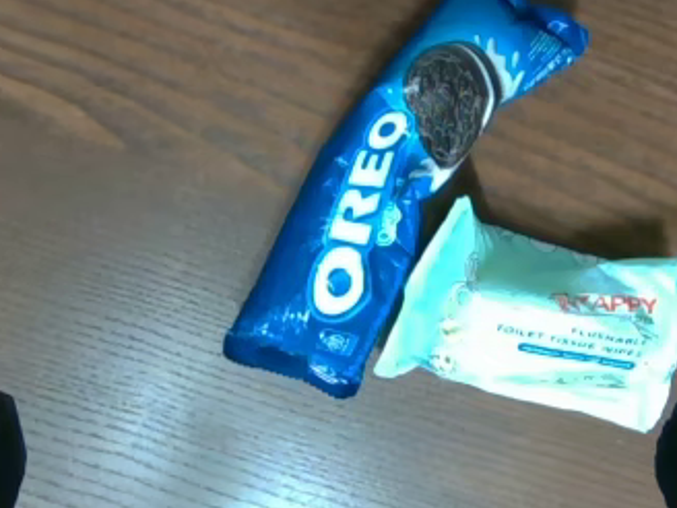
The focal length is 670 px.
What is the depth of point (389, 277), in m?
0.271
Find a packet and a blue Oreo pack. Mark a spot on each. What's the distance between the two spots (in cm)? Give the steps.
Packet: pixel (545, 325), depth ≈ 26.1 cm
Blue Oreo pack: pixel (494, 42), depth ≈ 26.2 cm
Gap in the image plane ≈ 11.2 cm
Depth gap = 26.2 - 26.1 = 0.1 cm
Straight-line distance = sqrt(gap in the image plane^2 + depth gap^2) = sqrt(11.2^2 + 0.1^2) = 11.2 cm
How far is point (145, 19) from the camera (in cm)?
28.8
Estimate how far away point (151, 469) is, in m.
0.300
